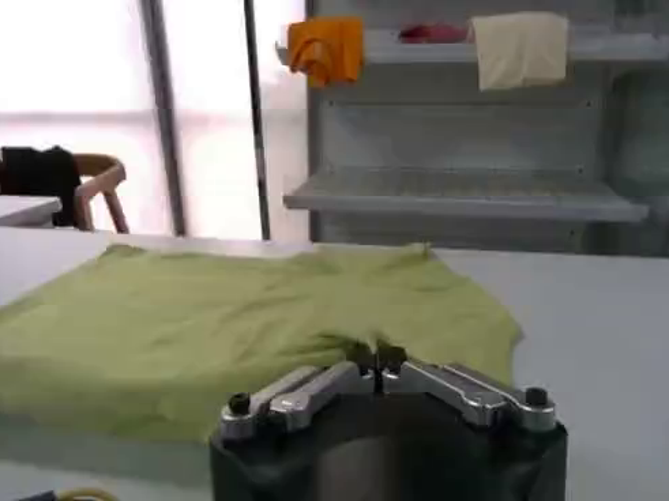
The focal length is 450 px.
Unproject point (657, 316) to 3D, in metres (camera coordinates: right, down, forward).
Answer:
(0.316, 0.064, 0.418)

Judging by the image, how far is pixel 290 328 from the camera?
1.390ft

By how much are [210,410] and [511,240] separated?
134.1 cm

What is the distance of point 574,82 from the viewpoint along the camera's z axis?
50.91 inches

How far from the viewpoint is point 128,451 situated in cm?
28.7

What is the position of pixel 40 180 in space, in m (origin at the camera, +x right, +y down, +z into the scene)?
(-1.116, -0.266, 1.779)

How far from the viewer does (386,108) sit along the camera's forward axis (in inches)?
56.92

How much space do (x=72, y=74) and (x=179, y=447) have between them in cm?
212.9

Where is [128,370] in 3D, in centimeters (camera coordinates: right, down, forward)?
(-16.2, 9.5, 36.3)

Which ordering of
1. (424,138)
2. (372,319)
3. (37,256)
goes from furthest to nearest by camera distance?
(424,138), (37,256), (372,319)

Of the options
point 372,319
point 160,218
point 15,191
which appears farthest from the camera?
point 160,218

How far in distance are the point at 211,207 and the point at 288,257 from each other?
57.86 inches

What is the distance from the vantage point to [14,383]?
1.044 ft

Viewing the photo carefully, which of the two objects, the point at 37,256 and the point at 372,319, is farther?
the point at 37,256

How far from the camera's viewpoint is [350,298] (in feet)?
1.577

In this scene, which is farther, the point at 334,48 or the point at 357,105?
the point at 357,105

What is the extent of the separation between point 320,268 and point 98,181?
1285 millimetres

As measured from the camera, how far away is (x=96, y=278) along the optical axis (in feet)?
1.817

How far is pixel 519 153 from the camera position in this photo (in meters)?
1.395

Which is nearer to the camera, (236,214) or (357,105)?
(357,105)

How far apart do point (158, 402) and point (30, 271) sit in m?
0.407

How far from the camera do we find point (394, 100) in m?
1.432

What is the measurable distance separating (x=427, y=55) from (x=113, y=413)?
100.6 centimetres
